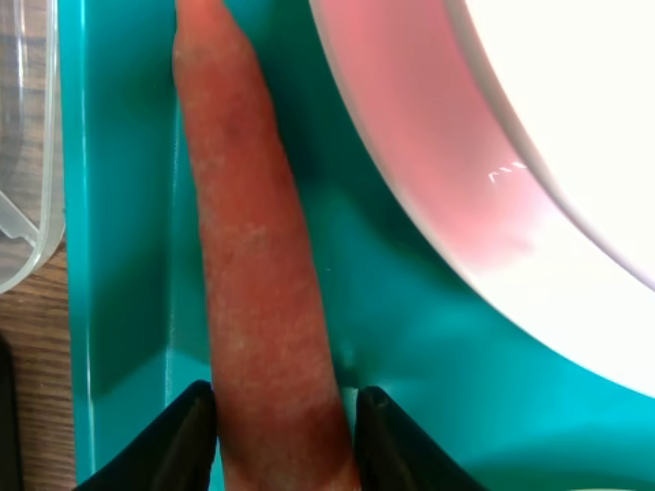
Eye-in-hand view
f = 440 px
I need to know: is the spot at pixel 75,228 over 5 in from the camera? No
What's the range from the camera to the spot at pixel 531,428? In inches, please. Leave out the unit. 4.2
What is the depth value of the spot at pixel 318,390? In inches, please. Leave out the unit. 3.4
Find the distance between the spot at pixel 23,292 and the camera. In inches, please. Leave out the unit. 4.0
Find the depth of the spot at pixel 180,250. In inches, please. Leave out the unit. 3.8
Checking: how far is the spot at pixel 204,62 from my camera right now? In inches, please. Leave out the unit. 3.1
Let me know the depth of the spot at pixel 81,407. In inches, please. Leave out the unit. 3.6
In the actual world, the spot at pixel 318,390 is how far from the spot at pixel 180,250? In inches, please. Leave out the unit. 1.7
